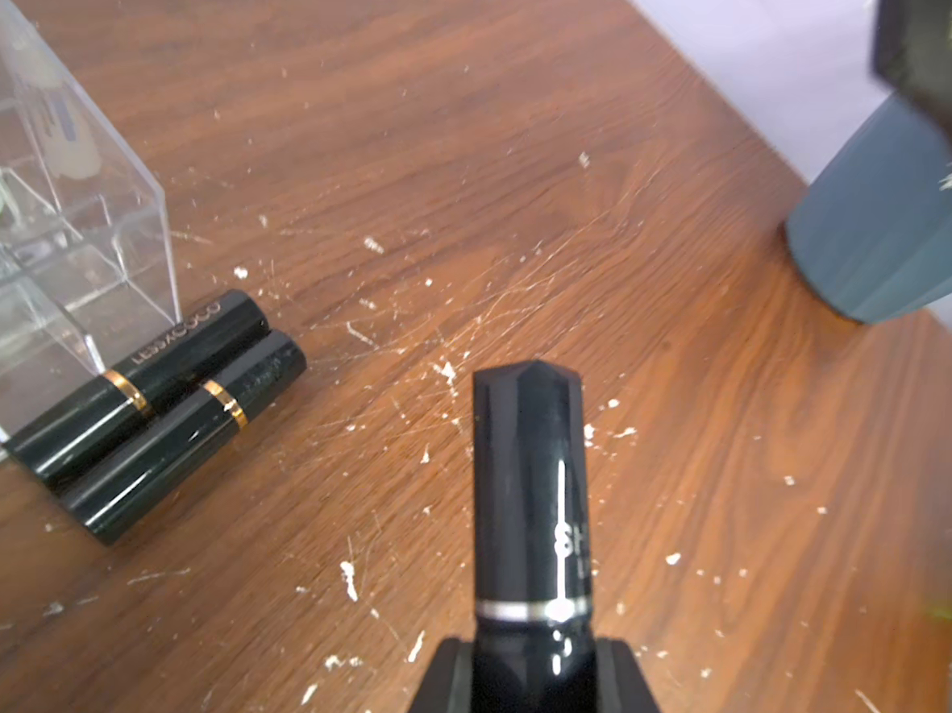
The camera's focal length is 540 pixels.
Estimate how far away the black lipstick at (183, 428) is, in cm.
16.5
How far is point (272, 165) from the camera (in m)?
0.255
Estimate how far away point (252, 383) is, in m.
0.190
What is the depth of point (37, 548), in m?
0.159
